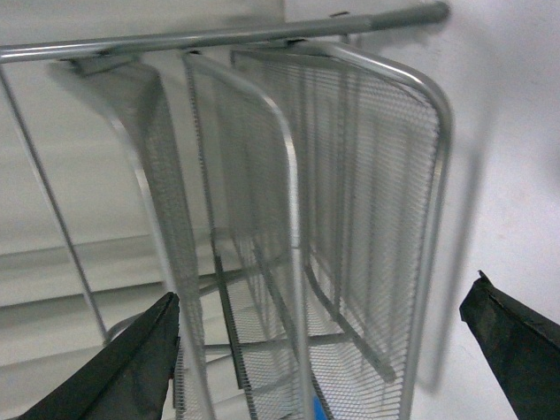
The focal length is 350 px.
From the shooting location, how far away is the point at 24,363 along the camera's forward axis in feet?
1.629

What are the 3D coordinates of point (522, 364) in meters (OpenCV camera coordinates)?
(0.056, 0.036, 0.080)

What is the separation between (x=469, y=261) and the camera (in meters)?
0.201

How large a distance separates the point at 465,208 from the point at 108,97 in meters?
0.186

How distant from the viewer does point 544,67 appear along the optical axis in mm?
144

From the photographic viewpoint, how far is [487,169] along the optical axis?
0.179 m

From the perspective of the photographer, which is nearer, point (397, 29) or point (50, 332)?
point (397, 29)

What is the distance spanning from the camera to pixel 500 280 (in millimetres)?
182

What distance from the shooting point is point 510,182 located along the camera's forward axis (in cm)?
16.7

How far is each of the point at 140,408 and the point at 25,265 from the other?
470 millimetres

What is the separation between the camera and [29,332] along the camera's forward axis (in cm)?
46.4

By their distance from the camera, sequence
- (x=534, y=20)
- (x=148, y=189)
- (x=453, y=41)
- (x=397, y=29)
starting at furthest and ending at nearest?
(x=397, y=29), (x=453, y=41), (x=534, y=20), (x=148, y=189)

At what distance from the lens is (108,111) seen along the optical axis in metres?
0.122

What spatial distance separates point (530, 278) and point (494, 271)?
2.0cm

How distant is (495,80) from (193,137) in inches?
14.11

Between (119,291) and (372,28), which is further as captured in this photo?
(119,291)

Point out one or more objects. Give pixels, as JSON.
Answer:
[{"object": "large silver wire-mesh three-tier rack", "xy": [436, 175]}]

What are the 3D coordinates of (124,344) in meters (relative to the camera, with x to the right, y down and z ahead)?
(-0.034, 0.029, 0.076)
